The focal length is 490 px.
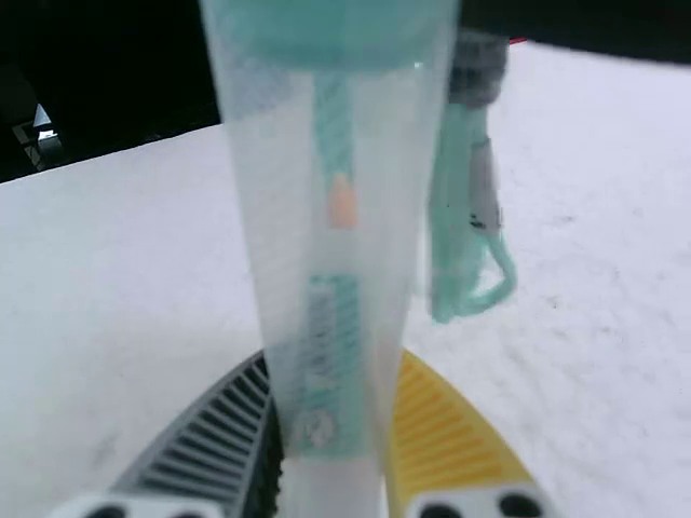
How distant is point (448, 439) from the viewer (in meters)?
0.13

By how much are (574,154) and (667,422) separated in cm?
24.2

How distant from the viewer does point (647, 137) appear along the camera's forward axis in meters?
0.42

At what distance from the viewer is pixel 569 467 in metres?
0.23

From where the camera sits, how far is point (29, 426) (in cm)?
26.5

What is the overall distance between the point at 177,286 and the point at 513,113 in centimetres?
34.3

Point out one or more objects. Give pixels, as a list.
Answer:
- mint zip [336, 269]
- translucent pouch [323, 217]

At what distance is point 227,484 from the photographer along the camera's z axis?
0.350 feet

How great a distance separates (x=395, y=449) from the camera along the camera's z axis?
4.93 inches

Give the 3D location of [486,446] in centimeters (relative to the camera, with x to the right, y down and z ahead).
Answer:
(3.5, 4.7, 12.2)

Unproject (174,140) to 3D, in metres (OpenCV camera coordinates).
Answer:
(-0.165, -0.114, 0.472)

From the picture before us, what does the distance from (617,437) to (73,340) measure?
311 mm

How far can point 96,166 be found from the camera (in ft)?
1.47

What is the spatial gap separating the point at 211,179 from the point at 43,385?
207mm

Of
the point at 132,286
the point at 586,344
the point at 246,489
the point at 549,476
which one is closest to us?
the point at 246,489

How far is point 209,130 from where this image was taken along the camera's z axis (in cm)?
48.2

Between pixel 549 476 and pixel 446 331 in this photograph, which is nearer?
pixel 549 476
